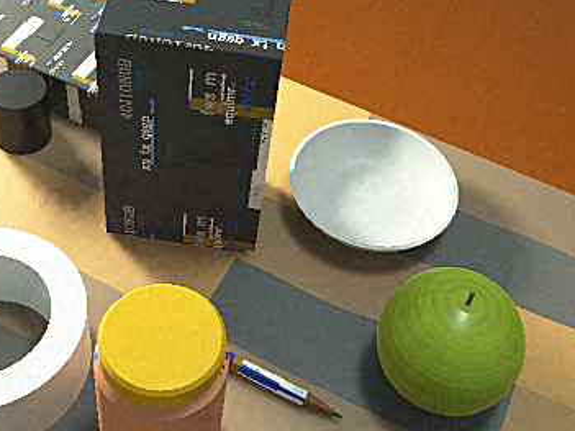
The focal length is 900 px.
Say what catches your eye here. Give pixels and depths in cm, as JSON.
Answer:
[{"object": "cylinder", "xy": [18, 112], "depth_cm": 57.8}, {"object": "box", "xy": [18, 33], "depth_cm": 63.1}]

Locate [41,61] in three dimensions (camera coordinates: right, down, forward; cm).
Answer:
(-17.0, -10.6, 61.6)

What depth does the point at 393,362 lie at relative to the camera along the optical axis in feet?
1.619

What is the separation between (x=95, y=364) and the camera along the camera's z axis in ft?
1.375

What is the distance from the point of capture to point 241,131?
495 mm

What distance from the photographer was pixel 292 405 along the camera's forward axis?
0.521 m

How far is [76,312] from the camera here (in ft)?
1.596

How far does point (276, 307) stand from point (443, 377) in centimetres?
12.4

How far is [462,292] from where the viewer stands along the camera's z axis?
0.489m

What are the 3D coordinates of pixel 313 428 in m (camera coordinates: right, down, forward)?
(0.015, 0.119, 0.513)

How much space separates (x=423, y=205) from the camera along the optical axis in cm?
61.5

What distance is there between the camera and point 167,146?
510mm
